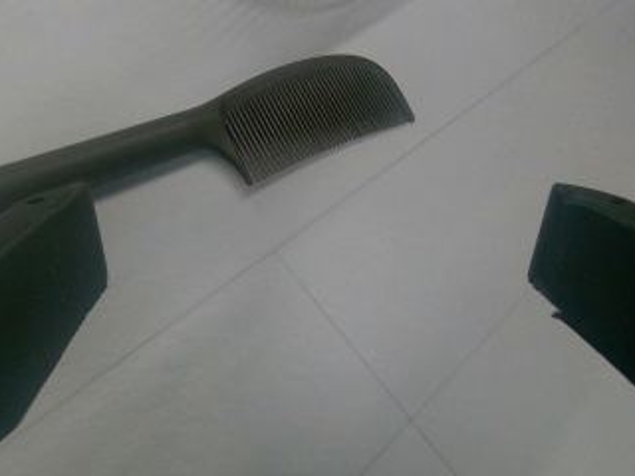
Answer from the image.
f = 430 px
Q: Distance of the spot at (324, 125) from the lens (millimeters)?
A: About 223 mm
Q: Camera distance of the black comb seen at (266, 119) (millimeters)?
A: About 208 mm
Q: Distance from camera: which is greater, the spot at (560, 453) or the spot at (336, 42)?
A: The spot at (336, 42)
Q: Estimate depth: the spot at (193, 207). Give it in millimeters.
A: About 191 mm
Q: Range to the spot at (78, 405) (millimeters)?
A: About 153 mm
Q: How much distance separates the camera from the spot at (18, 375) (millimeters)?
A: About 61 mm
